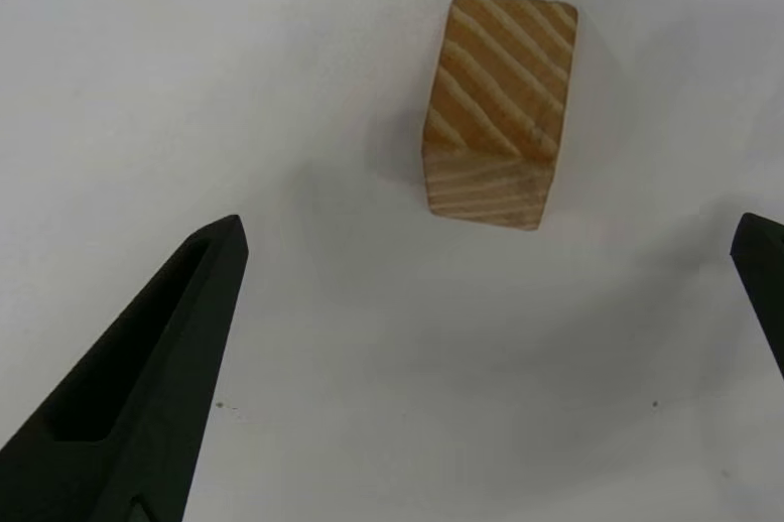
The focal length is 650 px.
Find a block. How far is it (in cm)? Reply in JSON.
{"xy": [497, 105], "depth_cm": 12.2}
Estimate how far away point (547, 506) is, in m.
0.19
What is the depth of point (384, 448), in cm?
18.7
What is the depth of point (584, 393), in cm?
16.9
